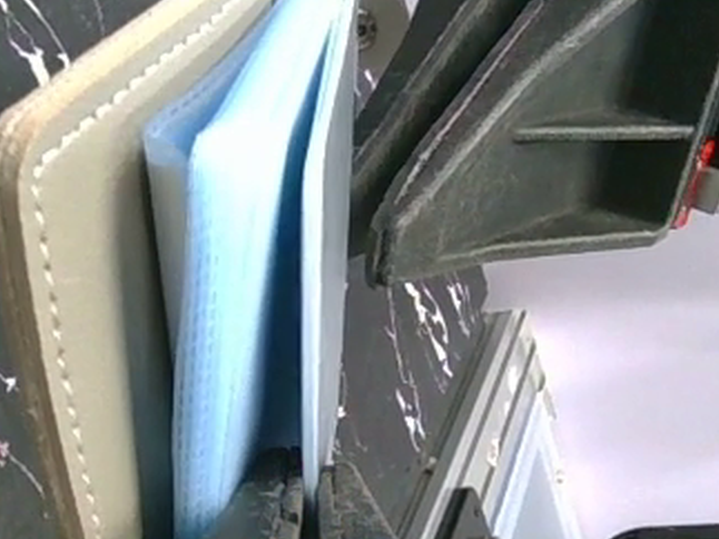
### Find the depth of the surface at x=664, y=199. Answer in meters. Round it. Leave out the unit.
0.20

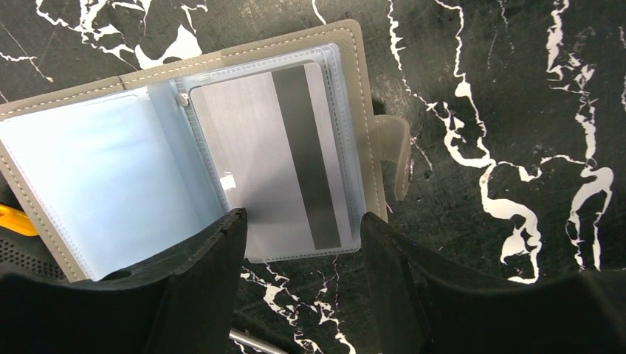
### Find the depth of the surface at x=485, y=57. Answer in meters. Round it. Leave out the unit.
0.14

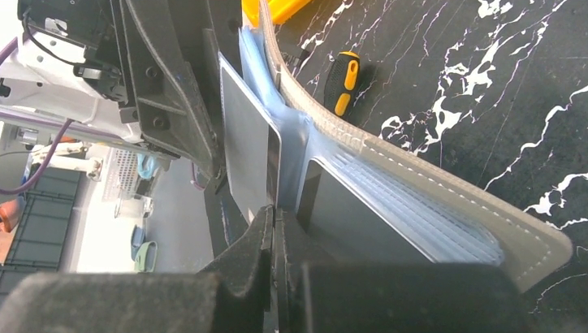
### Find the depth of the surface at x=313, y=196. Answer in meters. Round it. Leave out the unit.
0.13

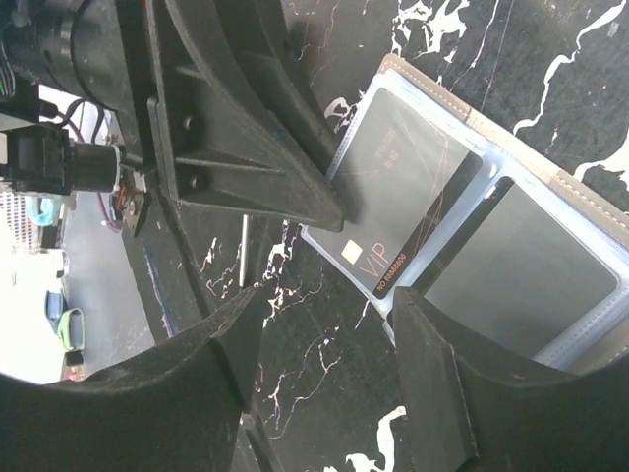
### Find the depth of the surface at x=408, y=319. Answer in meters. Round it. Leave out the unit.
0.12

